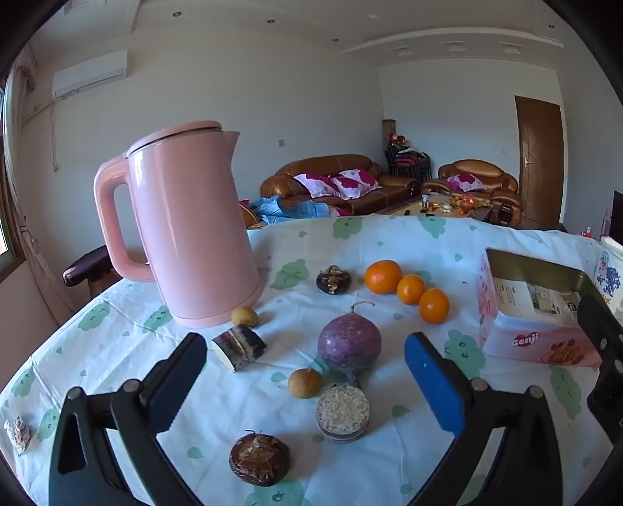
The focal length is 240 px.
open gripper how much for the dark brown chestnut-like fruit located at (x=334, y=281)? For the dark brown chestnut-like fruit located at (x=334, y=281), the width is 3.9 centimetres.
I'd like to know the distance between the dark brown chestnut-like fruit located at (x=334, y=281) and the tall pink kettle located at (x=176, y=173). As the crow flies, the dark brown chestnut-like fruit located at (x=334, y=281) to the tall pink kettle located at (x=176, y=173) is 21.5 centimetres.
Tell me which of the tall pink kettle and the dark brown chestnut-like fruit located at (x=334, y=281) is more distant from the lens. For the tall pink kettle versus the dark brown chestnut-like fruit located at (x=334, y=281), the deeper object is the dark brown chestnut-like fruit.
